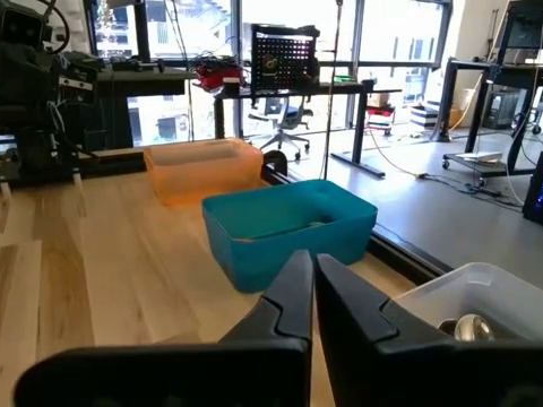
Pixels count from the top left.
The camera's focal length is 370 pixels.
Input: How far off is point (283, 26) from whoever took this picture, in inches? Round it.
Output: The camera is 91 inches from point (283, 26).
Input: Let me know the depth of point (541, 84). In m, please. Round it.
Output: Close to 2.73 metres.
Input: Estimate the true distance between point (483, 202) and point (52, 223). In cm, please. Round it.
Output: Approximately 296 centimetres.
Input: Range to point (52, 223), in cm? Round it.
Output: Roughly 52 centimetres from the viewpoint.
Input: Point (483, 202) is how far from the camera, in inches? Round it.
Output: That's 108 inches.
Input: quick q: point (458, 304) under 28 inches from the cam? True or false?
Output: true
